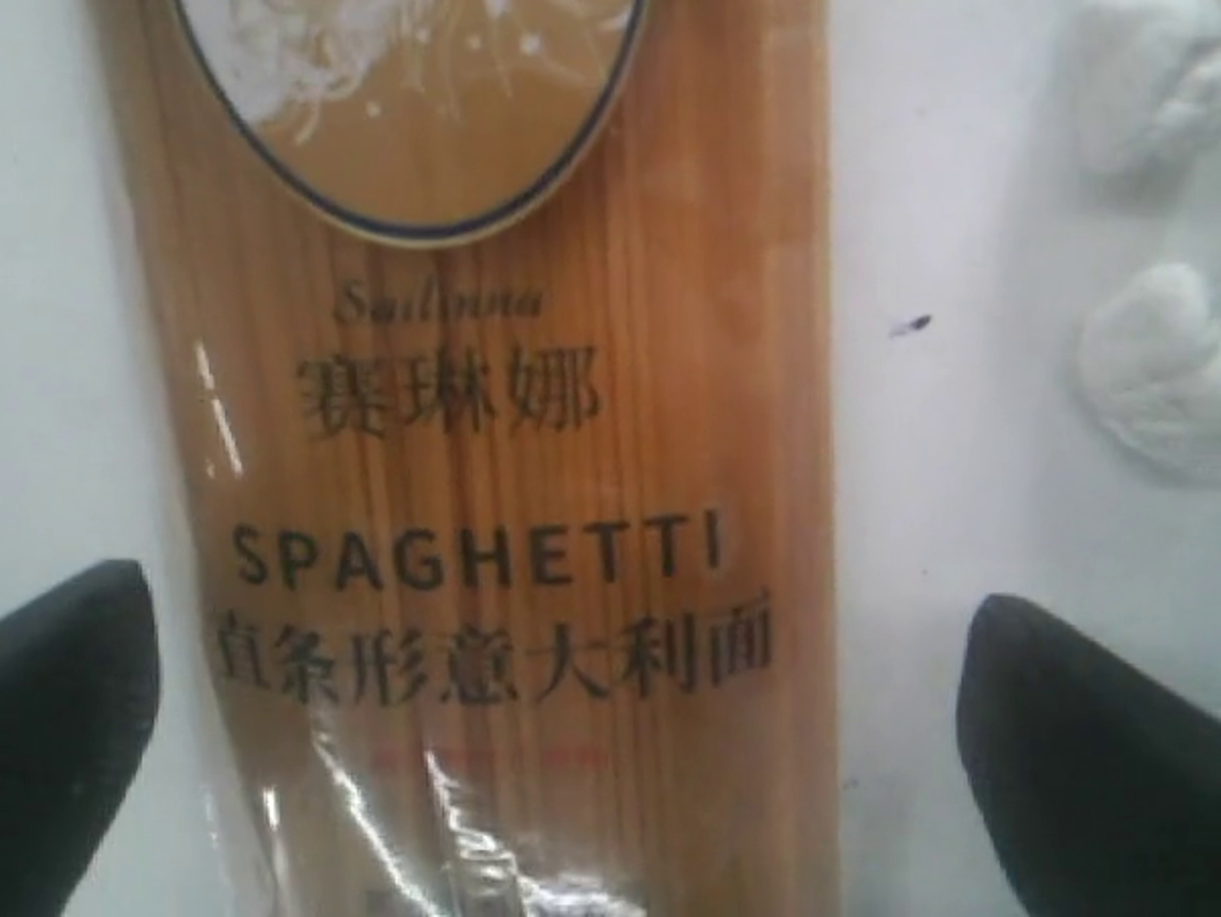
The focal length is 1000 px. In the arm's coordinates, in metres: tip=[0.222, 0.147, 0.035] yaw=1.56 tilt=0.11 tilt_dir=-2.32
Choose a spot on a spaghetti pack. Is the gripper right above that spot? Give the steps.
Spaghetti pack: at (514, 449)
Spot straight below the gripper: (565, 652)
Error right in the image ≈ -0.006 m
Error up in the image ≈ 0.026 m
Image right, in the arm's axes = (cos(yaw), sin(yaw)) = (cos(1.56), sin(1.56)) = (0.011, 1.000)
Image up, in the arm's axes = (-sin(yaw), cos(yaw)) = (-1.000, 0.011)
Move = error right × image right + error up × image up = -0.006 × (0.011, 1.000) + 0.026 × (-1.000, 0.011) = (-0.026, -0.006) m
Goal = tip + move = (0.222, 0.147) + (-0.026, -0.006) = (0.196, 0.141) m
Length of the move = √((-0.026)² + (-0.006)²) = 0.027 m
Lined up (within 0.02 m)? 0.027 ≥ 0.02, so no
